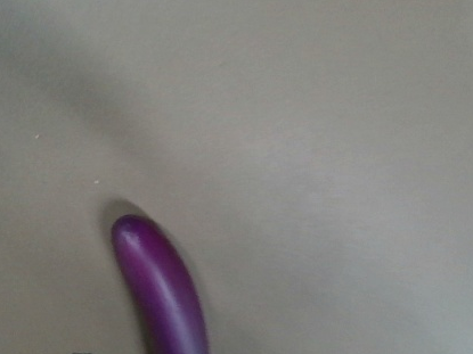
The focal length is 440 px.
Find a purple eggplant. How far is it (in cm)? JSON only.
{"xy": [155, 273], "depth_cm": 27.2}
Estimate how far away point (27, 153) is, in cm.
26.8
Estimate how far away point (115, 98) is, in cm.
27.0
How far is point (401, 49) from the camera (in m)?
0.299
